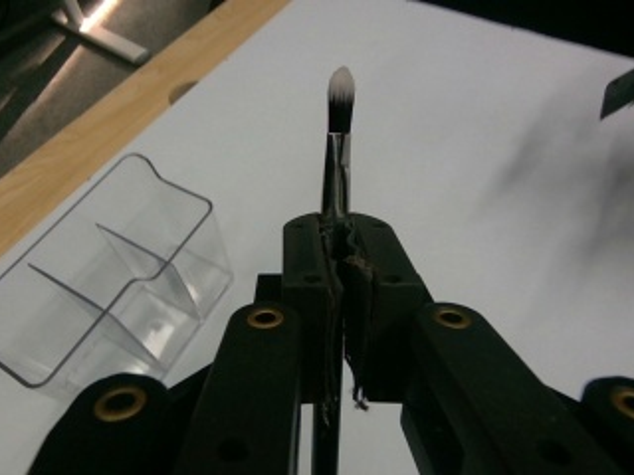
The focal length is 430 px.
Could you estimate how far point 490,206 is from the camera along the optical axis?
0.359 meters

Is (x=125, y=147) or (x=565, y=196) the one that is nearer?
(x=565, y=196)

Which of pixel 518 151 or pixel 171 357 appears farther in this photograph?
pixel 518 151

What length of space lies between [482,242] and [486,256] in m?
0.013

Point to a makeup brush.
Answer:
[335, 149]

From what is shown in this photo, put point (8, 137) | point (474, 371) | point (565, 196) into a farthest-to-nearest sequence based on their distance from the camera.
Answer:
point (8, 137), point (565, 196), point (474, 371)

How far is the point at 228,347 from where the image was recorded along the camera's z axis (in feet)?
0.215

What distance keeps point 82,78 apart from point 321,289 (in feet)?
5.359

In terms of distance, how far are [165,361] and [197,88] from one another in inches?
11.33

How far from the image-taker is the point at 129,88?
0.471m

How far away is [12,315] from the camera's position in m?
0.218

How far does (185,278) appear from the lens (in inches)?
9.96

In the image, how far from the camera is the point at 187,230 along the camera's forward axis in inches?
11.42

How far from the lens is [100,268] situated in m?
0.267

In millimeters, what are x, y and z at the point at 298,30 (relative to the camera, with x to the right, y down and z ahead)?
(-22, -239, 496)

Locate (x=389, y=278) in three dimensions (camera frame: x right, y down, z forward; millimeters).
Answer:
(14, 8, 82)

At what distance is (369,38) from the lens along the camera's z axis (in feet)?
1.600
